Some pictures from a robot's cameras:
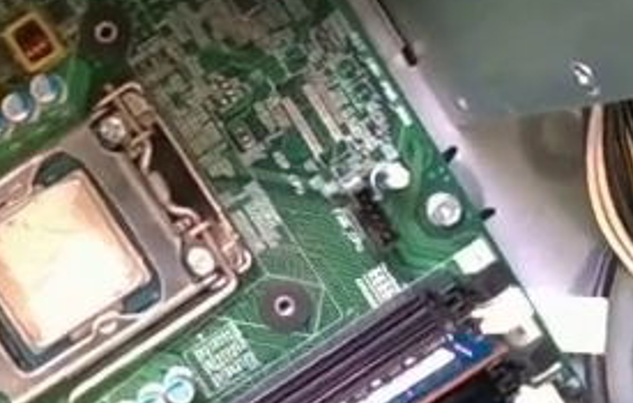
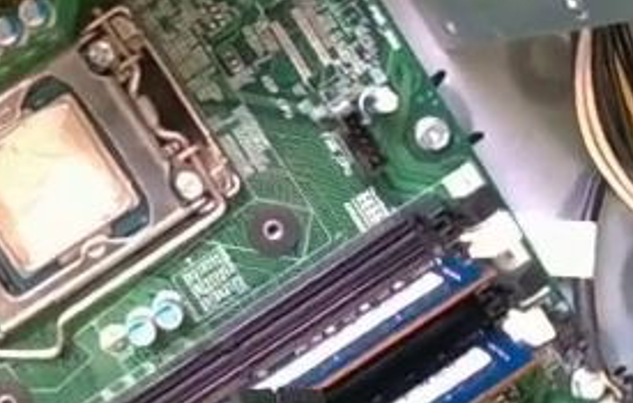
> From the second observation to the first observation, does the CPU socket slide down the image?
yes
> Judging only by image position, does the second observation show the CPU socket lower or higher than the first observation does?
higher
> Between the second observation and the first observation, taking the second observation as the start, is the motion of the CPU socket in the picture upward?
no
